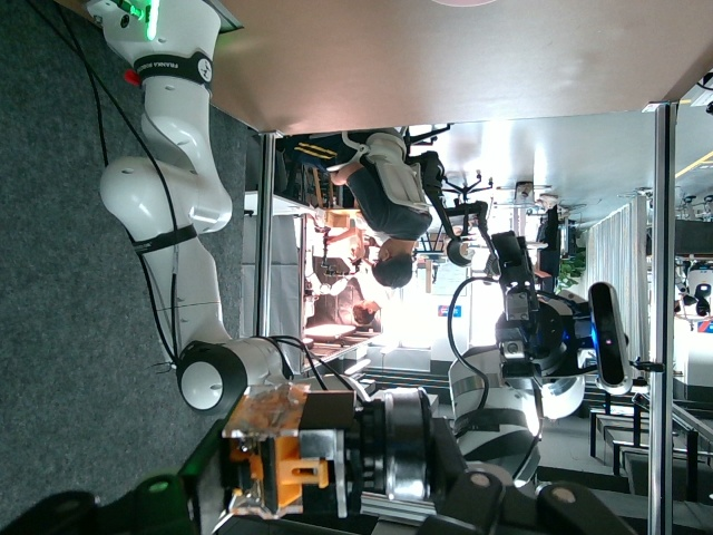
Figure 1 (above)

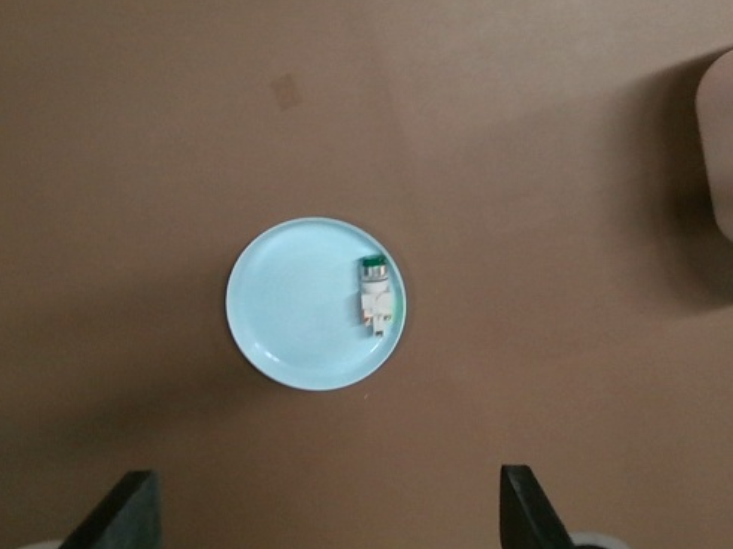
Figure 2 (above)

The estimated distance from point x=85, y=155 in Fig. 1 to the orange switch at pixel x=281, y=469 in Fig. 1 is 38 inches.
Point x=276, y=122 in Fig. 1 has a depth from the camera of 54 inches.
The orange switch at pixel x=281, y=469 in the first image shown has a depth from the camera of 5 inches.
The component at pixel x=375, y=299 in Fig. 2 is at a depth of 23 inches.
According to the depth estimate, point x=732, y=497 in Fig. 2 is 26 inches from the camera.
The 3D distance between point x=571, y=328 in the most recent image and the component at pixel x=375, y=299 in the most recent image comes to 8 inches.
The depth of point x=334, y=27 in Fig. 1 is 33 inches.
